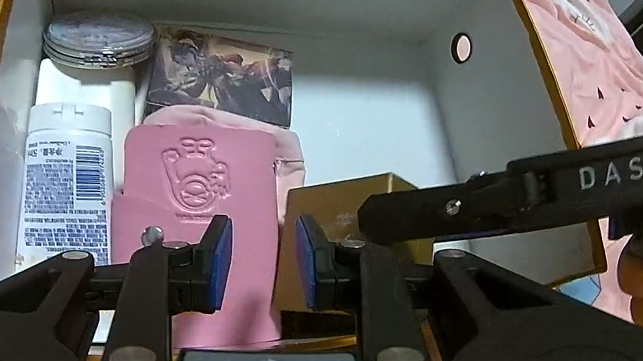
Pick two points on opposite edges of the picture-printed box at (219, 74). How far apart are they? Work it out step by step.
Actual span: about 8.9 cm
Opposite edges: (152, 68), (292, 82)
Apparent span = sqrt((292 - 152)^2 + (82 - 68)^2) = 141 px
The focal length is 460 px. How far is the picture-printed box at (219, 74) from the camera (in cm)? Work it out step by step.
Depth = focal length * actual span / apparent span = 460 * 8.9 / 141 = 29.0 cm
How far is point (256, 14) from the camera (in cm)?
31.4
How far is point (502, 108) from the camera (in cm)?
28.1
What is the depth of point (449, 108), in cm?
33.8
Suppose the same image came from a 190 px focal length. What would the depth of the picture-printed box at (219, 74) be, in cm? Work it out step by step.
Depth = focal length * actual span / apparent span = 190 * 8.9 / 141 = 12.0 cm
